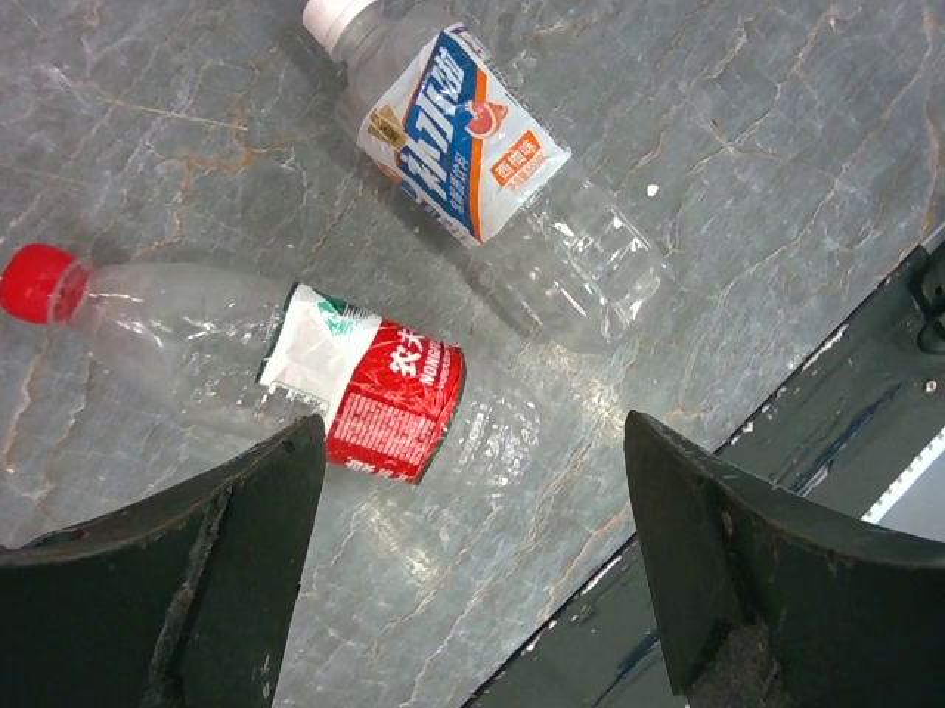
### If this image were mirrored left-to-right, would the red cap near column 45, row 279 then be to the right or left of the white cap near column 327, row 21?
right

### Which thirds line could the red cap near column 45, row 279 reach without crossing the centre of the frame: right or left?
left

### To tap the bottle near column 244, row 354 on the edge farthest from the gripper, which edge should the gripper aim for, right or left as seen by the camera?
left

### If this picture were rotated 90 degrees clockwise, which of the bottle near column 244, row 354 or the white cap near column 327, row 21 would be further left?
the bottle

